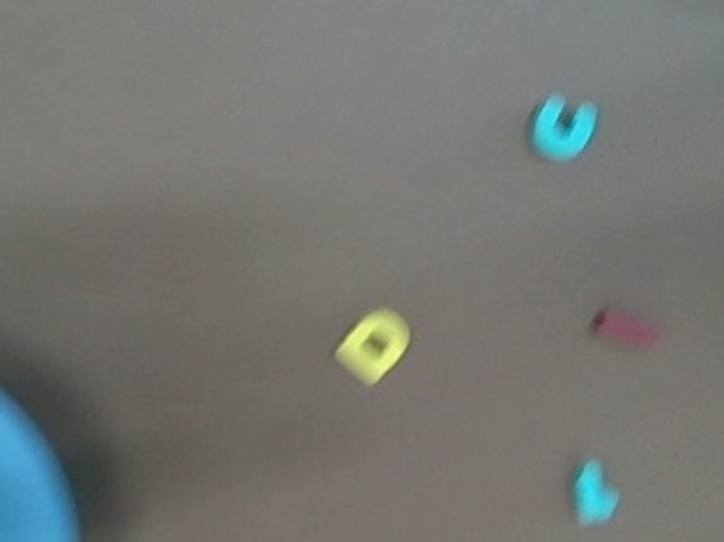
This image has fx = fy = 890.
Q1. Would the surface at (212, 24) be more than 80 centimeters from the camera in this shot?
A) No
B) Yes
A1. A)

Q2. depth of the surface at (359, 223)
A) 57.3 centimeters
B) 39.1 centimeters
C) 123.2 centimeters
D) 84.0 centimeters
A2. B)

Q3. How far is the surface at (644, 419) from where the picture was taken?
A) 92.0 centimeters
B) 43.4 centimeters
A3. B)

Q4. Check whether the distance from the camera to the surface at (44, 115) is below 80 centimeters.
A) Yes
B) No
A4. A)

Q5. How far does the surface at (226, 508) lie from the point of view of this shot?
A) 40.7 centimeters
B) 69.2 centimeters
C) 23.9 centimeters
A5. A)

